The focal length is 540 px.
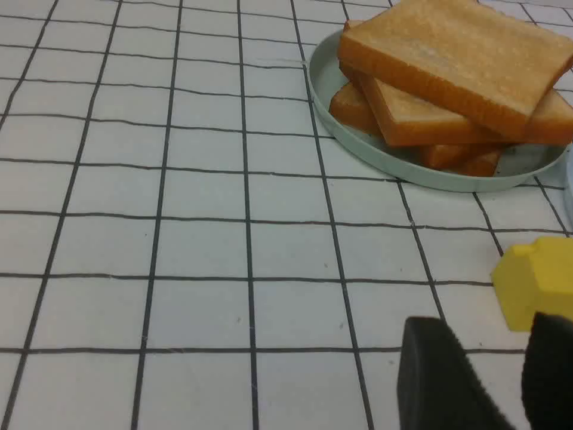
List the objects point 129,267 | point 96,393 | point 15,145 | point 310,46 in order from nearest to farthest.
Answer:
point 96,393 < point 129,267 < point 15,145 < point 310,46

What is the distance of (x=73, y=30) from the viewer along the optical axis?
392 mm

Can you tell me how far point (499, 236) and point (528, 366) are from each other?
213 millimetres

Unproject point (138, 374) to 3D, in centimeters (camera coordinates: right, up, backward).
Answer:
(-6.1, -6.6, -22.1)

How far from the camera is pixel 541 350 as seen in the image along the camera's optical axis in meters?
0.107

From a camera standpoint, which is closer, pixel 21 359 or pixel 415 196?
pixel 21 359

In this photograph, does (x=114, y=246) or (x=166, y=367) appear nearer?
(x=166, y=367)

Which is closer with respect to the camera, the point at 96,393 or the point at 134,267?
the point at 96,393

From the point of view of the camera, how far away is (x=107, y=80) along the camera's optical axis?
0.356 meters

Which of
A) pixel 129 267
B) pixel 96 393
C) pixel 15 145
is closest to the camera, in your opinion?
pixel 96 393

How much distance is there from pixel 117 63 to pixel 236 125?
0.327 feet

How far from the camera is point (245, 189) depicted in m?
0.306

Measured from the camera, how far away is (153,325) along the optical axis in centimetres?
23.8

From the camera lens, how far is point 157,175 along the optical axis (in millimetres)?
303

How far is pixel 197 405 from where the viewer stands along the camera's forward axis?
0.709 ft

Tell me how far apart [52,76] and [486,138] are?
0.272 metres

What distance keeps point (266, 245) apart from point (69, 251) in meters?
0.096

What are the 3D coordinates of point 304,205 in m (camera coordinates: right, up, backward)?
(0.010, 0.006, -0.305)

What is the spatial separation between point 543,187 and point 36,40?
13.97 inches

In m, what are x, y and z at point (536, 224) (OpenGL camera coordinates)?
(0.149, -0.006, -0.325)

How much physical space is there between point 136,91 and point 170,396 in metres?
0.213

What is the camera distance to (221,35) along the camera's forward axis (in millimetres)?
418

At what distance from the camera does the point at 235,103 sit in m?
0.362
